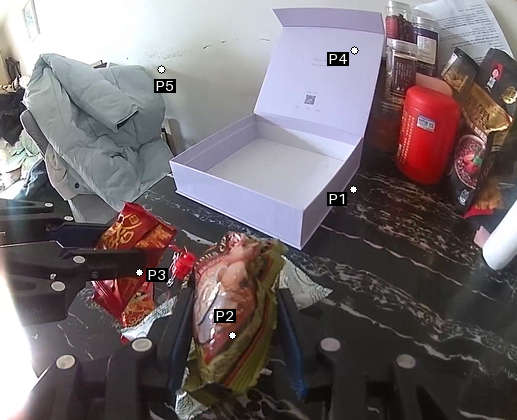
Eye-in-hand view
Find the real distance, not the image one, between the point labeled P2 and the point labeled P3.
Straight-line distance, the point labeled P2 to the point labeled P3: 0.10 m.

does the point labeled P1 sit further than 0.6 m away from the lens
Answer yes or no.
no

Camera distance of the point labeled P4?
The scene depth at the point labeled P4 is 0.40 m.

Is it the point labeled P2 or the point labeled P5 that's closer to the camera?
Between the point labeled P2 and the point labeled P5, the lens is nearest to the point labeled P2.

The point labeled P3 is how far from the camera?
Looking through the camera, the point labeled P3 is about 0.16 m away.

